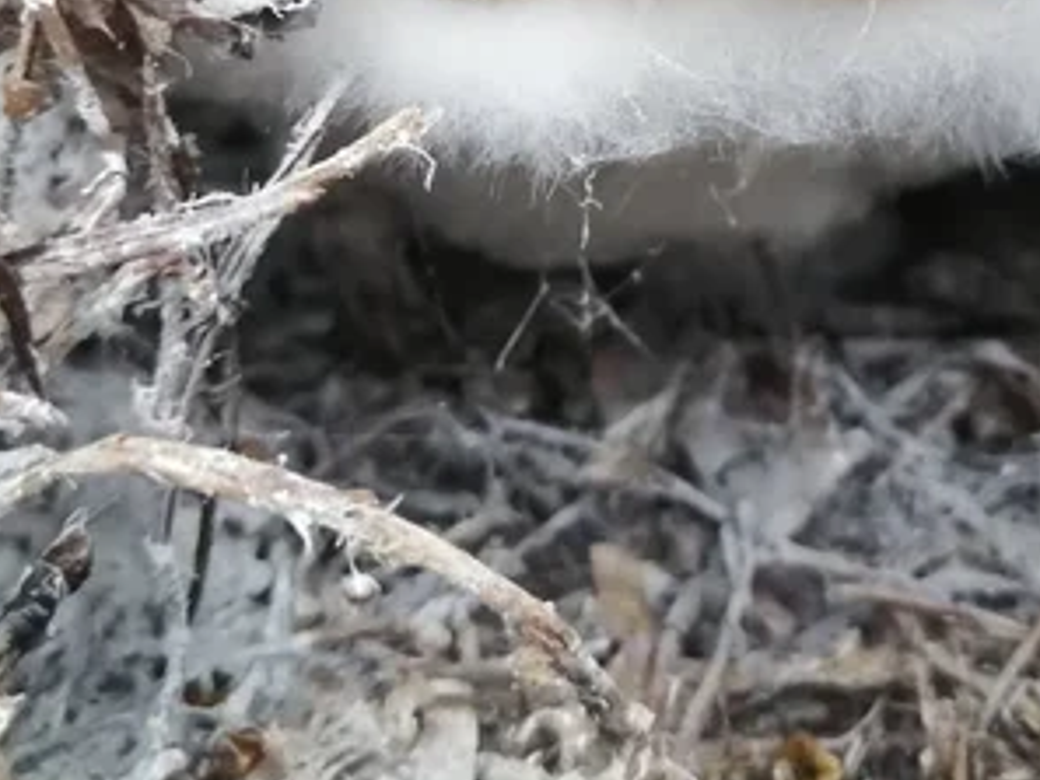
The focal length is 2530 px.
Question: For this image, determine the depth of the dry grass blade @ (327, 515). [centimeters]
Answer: Roughly 16.2 cm.

